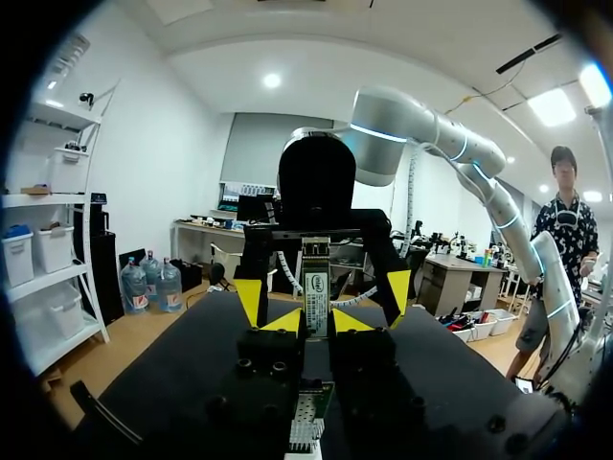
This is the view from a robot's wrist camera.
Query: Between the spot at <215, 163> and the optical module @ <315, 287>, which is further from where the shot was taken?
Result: I think the spot at <215, 163>.
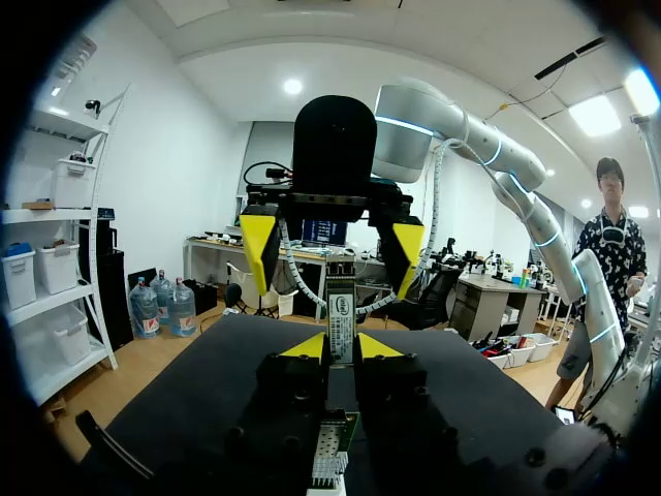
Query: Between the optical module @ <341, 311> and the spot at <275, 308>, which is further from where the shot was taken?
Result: I think the spot at <275, 308>.
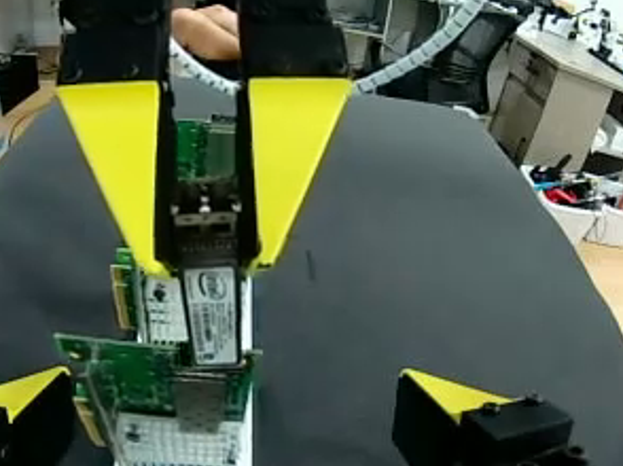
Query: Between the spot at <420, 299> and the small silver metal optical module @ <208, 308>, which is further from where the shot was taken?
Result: I think the spot at <420, 299>.
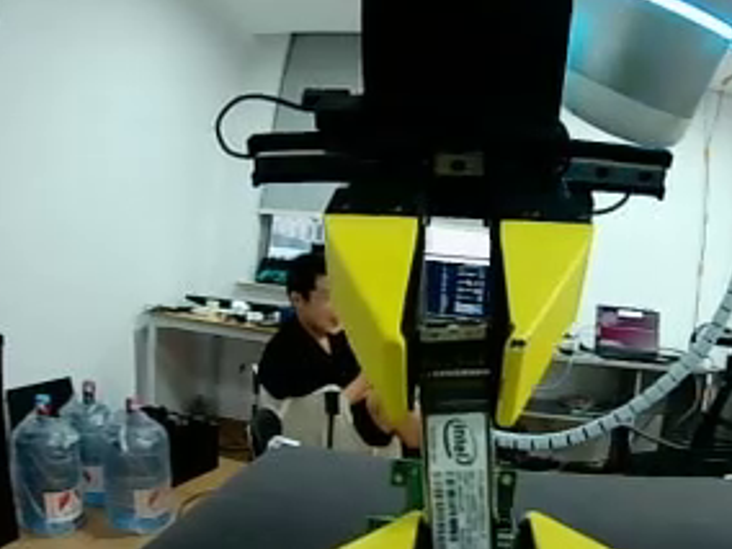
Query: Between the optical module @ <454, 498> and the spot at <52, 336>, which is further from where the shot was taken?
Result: I think the spot at <52, 336>.
